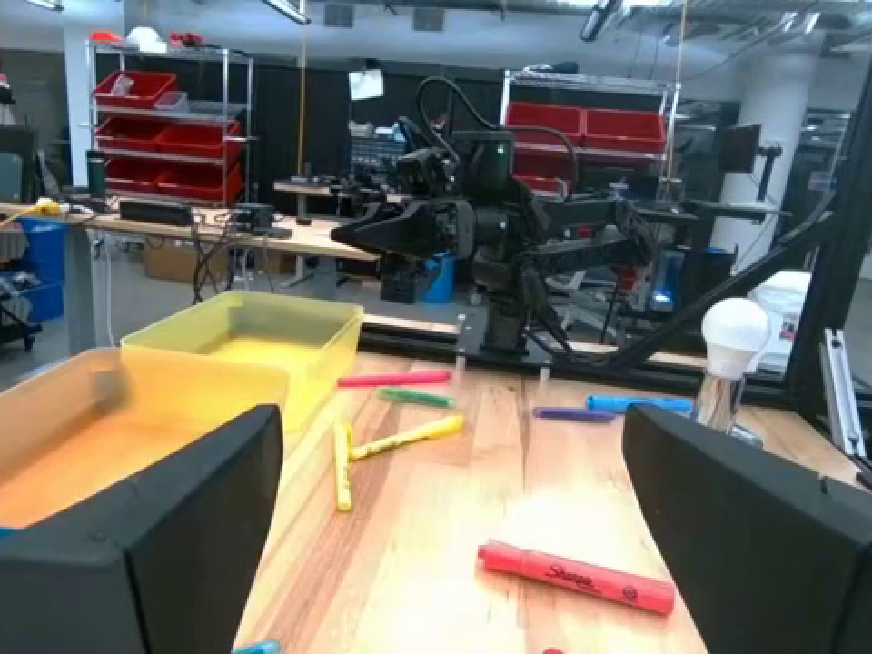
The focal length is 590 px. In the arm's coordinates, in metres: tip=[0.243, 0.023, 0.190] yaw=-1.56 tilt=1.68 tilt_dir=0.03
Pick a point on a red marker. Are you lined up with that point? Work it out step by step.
Red marker: pixel (645, 593)
Going straight down, the gripper lands: below the image
Error right in the image: about 0.158 m
Error up in the image: about 0.213 m
Image right, in the arm's axes = (cos(yaw), sin(yaw)) = (cos(-1.56), sin(-1.56)) = (0.011, -1.000)
Image up, in the arm's axes = (-sin(yaw), cos(yaw)) = (1.000, 0.011)
Move = error right * image right + error up * image up = 0.158 * (0.011, -1.000) + 0.213 * (1.000, 0.011) = (0.215, -0.156) m
Goal = tip + move = (0.243, 0.023) + (0.215, -0.156) = (0.458, -0.133) m
Distance to move = sqrt(0.215^2 + (-0.156)^2) = 0.266 m
Lined up (within 0.02 m)? 0.266 >= 0.02, so no
